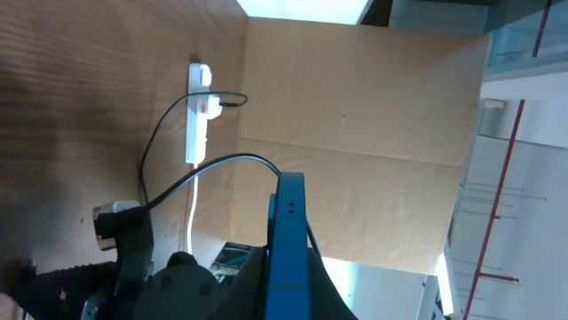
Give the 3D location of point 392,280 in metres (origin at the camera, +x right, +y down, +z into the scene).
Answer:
(1.308, 1.470, 3.518)

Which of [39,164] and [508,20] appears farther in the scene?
[508,20]

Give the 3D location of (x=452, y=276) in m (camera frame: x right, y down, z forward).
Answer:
(1.655, 1.150, 2.847)

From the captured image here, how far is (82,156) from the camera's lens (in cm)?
33.0

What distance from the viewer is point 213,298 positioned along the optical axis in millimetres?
182

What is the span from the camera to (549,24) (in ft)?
8.501

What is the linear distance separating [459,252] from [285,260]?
140.05 inches

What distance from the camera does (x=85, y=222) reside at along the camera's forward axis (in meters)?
0.350

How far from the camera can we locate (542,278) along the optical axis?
9.243ft

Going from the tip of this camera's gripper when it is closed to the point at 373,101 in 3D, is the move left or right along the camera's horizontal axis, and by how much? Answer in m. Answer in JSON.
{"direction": "right", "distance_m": 0.289}

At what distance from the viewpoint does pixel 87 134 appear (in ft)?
1.098

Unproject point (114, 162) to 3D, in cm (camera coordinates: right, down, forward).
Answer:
(-23.3, 0.2, 39.0)

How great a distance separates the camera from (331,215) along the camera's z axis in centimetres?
103.6

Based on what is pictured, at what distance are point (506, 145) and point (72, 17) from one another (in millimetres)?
3463

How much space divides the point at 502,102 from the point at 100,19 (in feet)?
11.963

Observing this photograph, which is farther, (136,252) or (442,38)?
(442,38)

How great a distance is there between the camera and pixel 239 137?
1034 mm

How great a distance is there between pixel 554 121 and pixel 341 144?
263.1 cm

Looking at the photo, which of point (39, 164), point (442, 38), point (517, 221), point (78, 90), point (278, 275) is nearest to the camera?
point (278, 275)

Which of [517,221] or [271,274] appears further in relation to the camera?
[517,221]

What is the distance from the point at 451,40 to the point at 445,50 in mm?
32

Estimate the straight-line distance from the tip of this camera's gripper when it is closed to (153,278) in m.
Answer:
0.136

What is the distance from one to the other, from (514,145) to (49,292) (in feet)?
11.394

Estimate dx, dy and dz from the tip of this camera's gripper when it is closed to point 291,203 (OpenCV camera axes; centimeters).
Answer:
(0.3, -1.9, 0.8)

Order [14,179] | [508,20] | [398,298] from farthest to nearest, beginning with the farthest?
[398,298]
[508,20]
[14,179]

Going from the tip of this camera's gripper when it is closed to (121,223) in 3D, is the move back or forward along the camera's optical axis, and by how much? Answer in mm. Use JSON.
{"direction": "forward", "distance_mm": 156}

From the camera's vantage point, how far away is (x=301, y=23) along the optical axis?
0.944m
